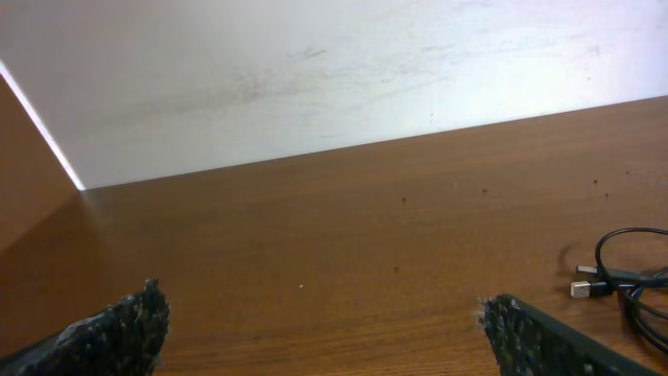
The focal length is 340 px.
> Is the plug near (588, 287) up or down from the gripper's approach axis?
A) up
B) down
B
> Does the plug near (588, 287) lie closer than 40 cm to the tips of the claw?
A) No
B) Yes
B
